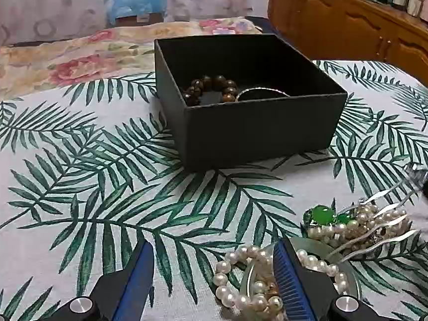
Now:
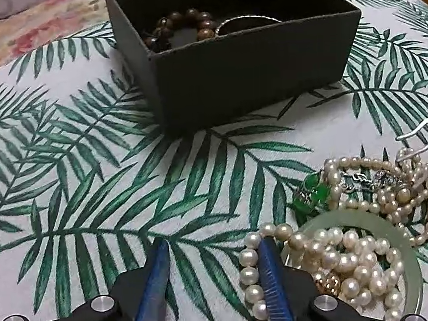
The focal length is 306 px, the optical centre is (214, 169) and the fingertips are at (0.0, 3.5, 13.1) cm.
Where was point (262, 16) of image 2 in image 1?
[275, 89]
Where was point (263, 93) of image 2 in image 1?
[264, 149]
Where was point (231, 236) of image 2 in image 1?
[220, 244]
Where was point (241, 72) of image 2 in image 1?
[248, 130]
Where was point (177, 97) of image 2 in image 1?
[199, 141]
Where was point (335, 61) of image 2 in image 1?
[324, 132]
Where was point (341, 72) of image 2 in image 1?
[328, 142]
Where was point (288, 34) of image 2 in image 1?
[291, 107]
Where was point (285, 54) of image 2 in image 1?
[283, 122]
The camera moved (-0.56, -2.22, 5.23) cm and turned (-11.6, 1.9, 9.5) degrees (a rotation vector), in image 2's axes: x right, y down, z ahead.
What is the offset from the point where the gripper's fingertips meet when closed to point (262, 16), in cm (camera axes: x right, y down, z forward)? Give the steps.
In image 1: (275, 89)
Lens distortion: too large to triangulate
Estimated depth ~ 21.9 cm
Right of the camera ~ 3.8 cm
Down from the camera ~ -12.2 cm
Offset = (right, down, depth) - fingertips = (3.8, -12.2, 21.9) - (0.0, 3.5, 13.1) = (3.8, -15.7, 8.8) cm
Between the fingers? no
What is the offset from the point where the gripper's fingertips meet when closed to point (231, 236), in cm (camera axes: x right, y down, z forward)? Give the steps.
In image 1: (220, 244)
Lens distortion: small
Without the rotation = (220, 244) rotated by (11.6, -1.9, -9.5) degrees = (217, 180)
Parallax in y = 180 - 236 = -56 px
Pixels from centre = 180 - 169 = 11 px
Depth = (focal length * move down - pixels from centre * move ahead) / parallax = (306 * (-2.22) - 11 * 5.23) / (-56) = (-679.32 - 57.53) / (-56) = -736.85 / (-56) = 13.2 cm
Right of the camera = (x - centre x) * depth / focal length = (231 - 214) * 13.2 / 306 = 0.7 cm
Down from the camera = (y - centre y) * depth / focal length = (236 - 169) * 13.2 / 306 = 2.9 cm
Offset = (right, down, depth) - fingertips = (0.7, 2.9, 13.2) - (0.0, 3.5, 13.1) = (0.7, -0.6, 0.1) cm
Between the fingers? yes
